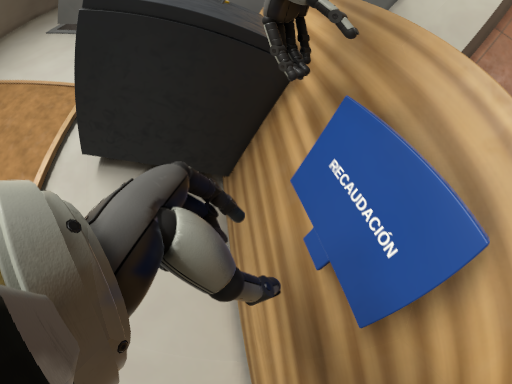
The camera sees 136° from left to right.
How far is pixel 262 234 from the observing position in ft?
1.353

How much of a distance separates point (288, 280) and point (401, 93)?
0.306 m

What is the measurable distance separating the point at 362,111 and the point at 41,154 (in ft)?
2.383

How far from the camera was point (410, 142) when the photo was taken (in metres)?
0.177

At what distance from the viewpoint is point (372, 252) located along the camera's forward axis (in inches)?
5.76

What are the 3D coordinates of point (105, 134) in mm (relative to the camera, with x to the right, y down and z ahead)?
(-344, -131, 399)

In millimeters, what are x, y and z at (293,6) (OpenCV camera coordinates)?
(42, -210, 179)

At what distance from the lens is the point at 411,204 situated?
123 mm

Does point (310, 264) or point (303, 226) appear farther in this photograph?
point (303, 226)

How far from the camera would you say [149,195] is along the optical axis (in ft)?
0.238

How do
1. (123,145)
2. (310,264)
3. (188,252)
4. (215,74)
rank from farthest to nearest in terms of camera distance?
1. (123,145)
2. (215,74)
3. (310,264)
4. (188,252)

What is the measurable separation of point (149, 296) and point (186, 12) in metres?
0.538

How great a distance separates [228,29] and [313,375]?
553 mm

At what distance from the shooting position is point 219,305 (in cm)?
45.0

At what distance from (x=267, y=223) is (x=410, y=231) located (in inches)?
11.61

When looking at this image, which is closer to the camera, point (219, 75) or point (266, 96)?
point (219, 75)

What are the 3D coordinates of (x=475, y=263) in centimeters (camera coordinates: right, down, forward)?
(18.0, 5.8, 10.4)

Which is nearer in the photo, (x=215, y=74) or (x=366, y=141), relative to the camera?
(x=366, y=141)

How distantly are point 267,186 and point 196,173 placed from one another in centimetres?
30.0

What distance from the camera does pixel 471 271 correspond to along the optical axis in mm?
106

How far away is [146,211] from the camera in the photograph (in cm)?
6.6

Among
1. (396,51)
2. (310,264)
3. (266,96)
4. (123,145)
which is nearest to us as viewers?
(396,51)

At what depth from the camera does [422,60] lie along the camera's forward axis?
0.155 m
